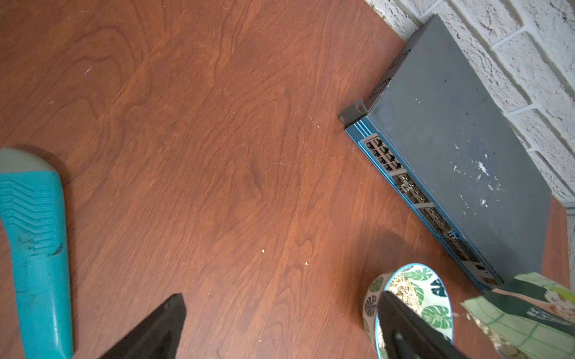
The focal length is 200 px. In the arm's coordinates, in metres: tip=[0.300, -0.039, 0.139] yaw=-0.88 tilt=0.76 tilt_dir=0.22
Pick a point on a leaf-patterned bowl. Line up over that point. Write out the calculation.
Leaf-patterned bowl: pixel (430, 288)
Spot straight below the gripper: (235, 260)
Gap right in the picture ≈ 0.232 m
Gap up in the picture ≈ -0.039 m
Picture right, in the arm's axes = (cos(yaw), sin(yaw)) = (cos(-0.88), sin(-0.88)) = (0.637, -0.771)
Picture up, in the arm's axes = (-sin(yaw), cos(yaw)) = (0.771, 0.637)
Move = gap right * picture right + gap up * picture up = 0.232 * (0.637, -0.771) + (-0.039) * (0.771, 0.637) = (0.118, -0.204) m
Target = tip + move = (0.300, -0.039) + (0.118, -0.204) = (0.418, -0.243) m
Distance to move = sqrt(0.118^2 + (-0.204)^2) = 0.236 m
Lined up before moving (within 0.02 m)? 0.236 >= 0.02, so no
